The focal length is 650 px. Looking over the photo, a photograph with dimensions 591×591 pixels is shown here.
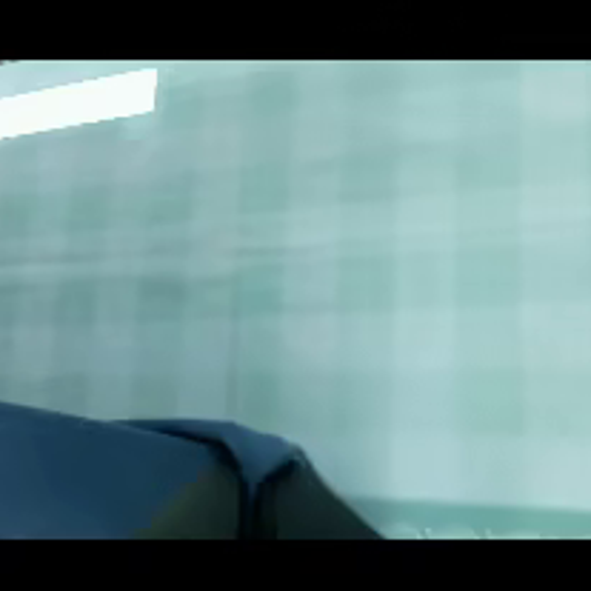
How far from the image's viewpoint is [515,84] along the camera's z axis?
455mm

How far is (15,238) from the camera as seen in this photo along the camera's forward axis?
552 millimetres

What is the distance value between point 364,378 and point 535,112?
20.4cm

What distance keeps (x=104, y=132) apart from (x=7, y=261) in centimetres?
13.8

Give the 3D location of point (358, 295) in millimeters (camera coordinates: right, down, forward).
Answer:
(42, 0, 449)

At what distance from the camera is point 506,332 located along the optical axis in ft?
1.356

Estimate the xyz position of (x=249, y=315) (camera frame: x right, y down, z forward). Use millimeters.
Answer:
(-33, 14, 471)

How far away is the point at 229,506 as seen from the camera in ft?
0.482

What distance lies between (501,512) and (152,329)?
27.1 centimetres

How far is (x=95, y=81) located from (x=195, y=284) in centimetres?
21.6

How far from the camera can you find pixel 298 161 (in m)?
0.490

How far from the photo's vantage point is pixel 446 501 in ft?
1.303

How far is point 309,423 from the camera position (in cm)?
43.7

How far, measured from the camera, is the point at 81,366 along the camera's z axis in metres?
0.504

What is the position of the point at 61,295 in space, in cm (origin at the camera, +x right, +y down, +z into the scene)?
(-19.2, 0.0, 52.5)

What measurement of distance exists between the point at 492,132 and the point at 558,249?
0.091 m

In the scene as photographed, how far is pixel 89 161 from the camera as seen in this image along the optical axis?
547 mm

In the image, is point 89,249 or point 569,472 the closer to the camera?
point 569,472

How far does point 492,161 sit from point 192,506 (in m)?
0.366
